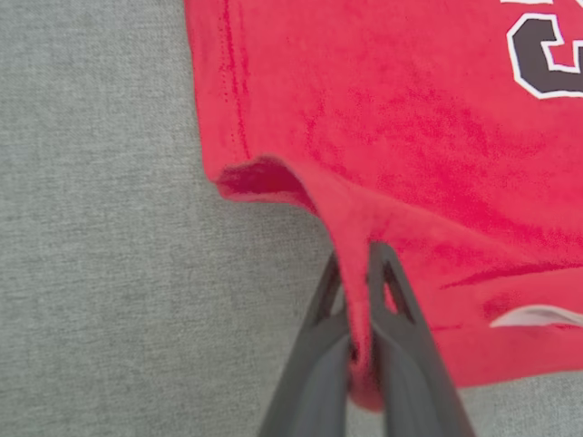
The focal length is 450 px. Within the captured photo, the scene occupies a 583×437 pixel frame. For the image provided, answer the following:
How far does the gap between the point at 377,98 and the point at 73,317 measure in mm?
146

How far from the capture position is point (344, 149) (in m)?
0.185

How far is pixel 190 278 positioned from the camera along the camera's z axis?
0.179 metres

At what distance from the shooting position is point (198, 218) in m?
0.181

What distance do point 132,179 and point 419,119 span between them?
0.119m

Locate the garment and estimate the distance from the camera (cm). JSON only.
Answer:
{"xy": [431, 140], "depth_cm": 18.8}

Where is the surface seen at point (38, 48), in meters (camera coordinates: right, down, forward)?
(-0.097, -0.066, 0.190)

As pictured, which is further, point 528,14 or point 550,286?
point 528,14

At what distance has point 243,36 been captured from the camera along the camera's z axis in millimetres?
189

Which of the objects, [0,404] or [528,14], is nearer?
[0,404]

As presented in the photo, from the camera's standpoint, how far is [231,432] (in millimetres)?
175

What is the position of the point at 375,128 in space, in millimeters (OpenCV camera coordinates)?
(36, -39, 188)

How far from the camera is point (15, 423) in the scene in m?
0.174

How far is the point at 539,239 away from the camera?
0.182m

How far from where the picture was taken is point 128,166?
183mm

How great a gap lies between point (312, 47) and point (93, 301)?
13.1 centimetres

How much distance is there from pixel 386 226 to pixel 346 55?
0.251ft
